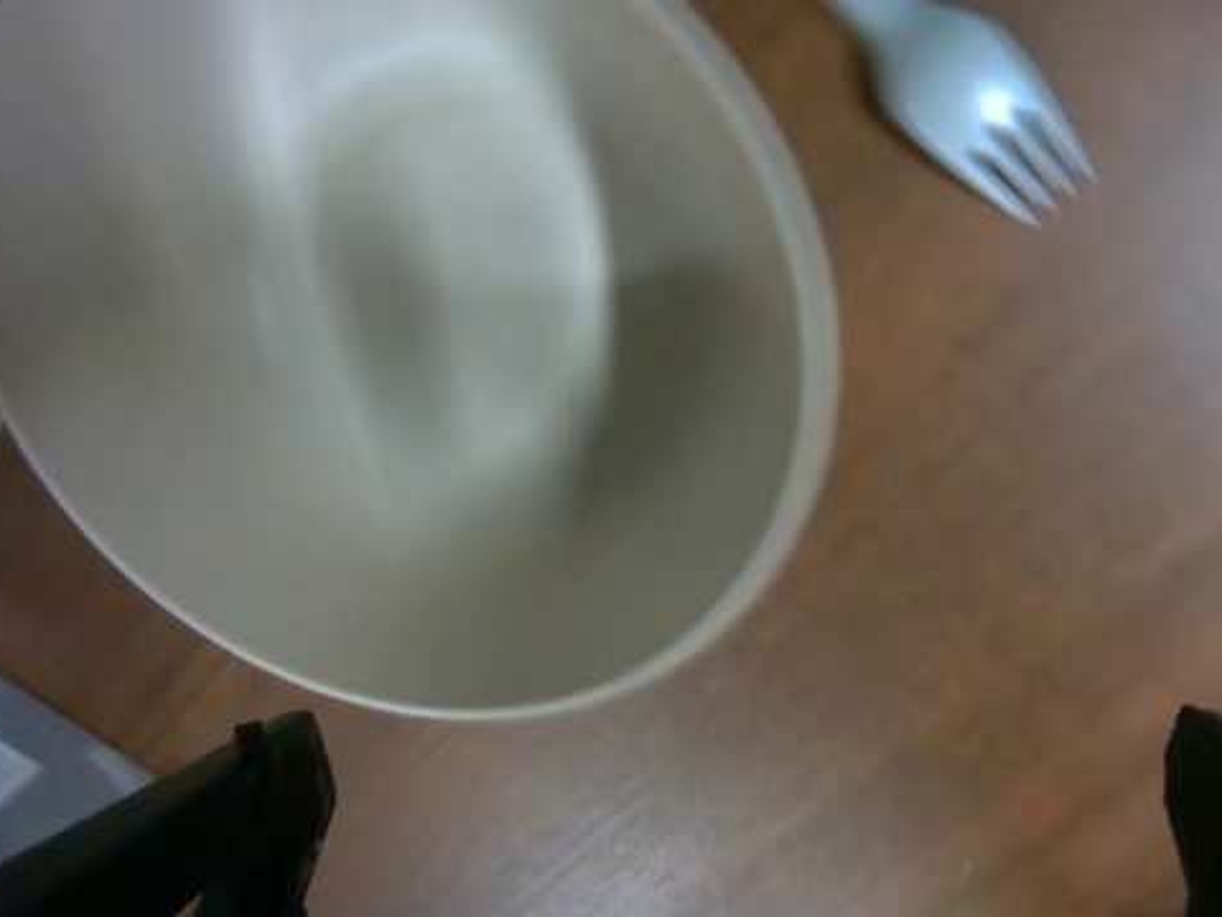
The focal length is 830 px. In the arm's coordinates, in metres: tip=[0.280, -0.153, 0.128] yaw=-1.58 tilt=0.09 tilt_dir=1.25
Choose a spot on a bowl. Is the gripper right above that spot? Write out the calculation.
Bowl: pixel (388, 253)
Going straight down, the gripper lands at: (773, 395)
Gap right in the picture ≈ -0.101 m
Gap up in the picture ≈ 0.034 m
Picture right, in the arm's axes = (cos(yaw), sin(yaw)) = (cos(-1.58), sin(-1.58)) = (-0.009, -1.000)
Picture up, in the arm's axes = (-sin(yaw), cos(yaw)) = (1.000, -0.009)
Move = gap right × picture right + gap up × picture up = -0.101 × (-0.009, -1.000) + 0.034 × (1.000, -0.009) = (0.035, 0.101) m
New position = tip + move = (0.280, -0.153) + (0.035, 0.101) = (0.315, -0.052) m
Distance to move = √(0.035² + 0.101²) = 0.107 m
Lined up (within 0.02 m)? 0.107 ≥ 0.02, so no
